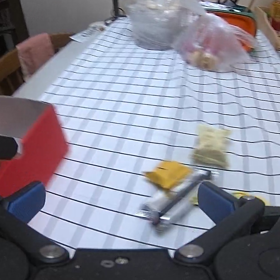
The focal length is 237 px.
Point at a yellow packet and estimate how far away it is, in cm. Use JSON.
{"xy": [167, 172], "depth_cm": 34.7}
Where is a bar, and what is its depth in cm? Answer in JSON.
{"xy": [173, 202], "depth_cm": 31.1}
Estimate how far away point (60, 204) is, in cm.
35.5
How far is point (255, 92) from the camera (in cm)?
52.2
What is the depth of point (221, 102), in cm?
50.3
